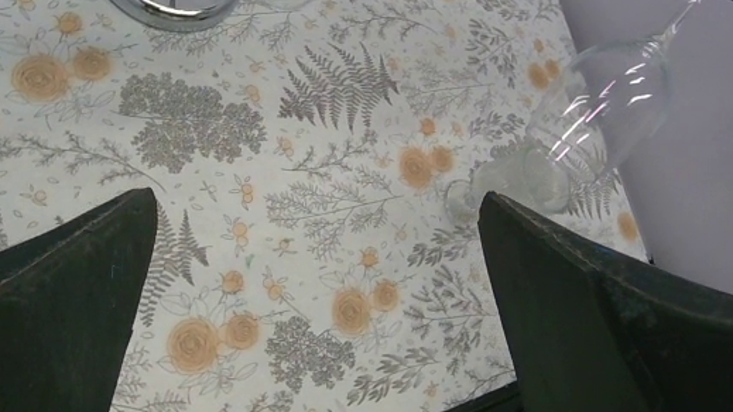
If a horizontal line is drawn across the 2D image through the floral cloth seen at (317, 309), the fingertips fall above it.
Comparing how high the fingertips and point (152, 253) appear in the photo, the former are higher.
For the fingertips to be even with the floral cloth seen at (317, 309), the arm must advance 11.3 centimeters.
